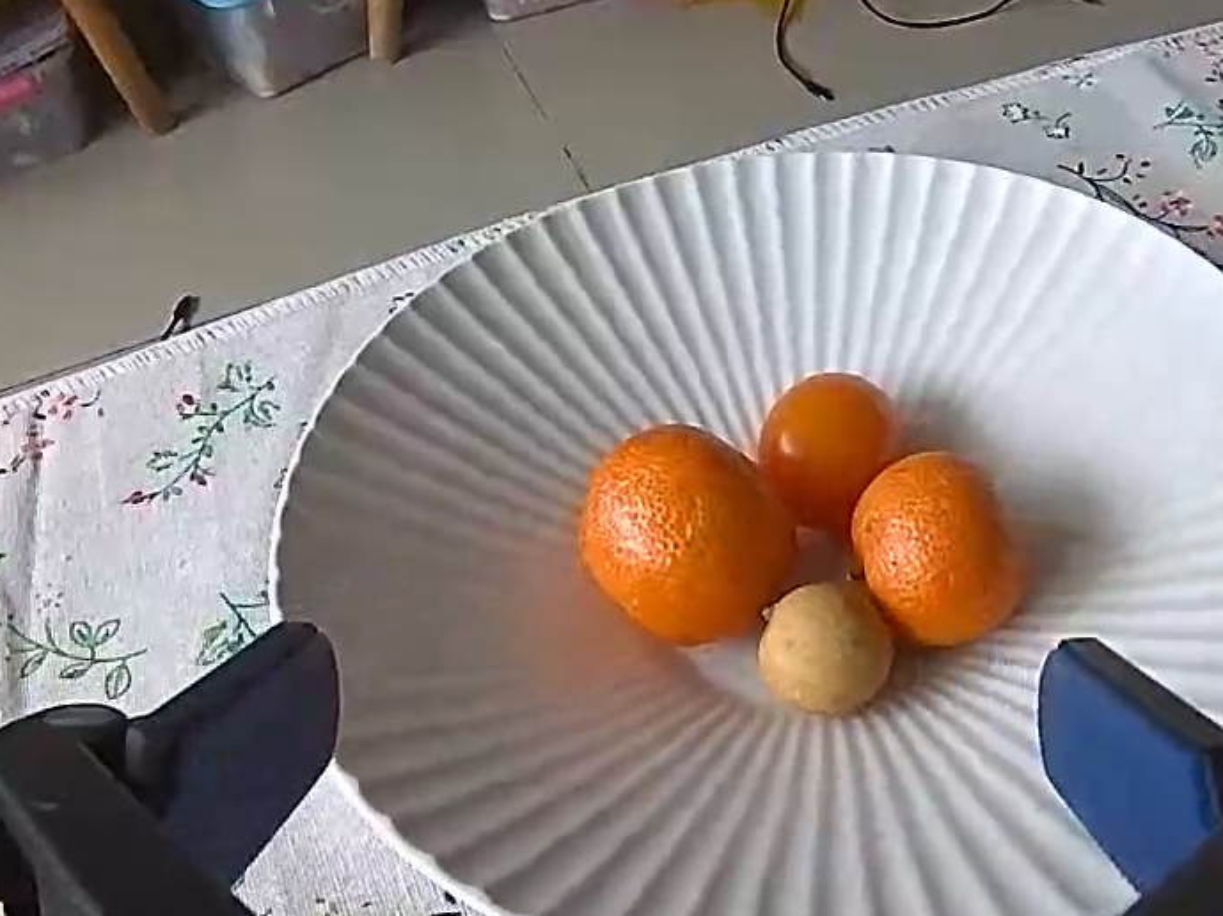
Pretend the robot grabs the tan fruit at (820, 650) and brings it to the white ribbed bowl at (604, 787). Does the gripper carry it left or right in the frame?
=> Left.
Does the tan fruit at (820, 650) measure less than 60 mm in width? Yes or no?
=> Yes.
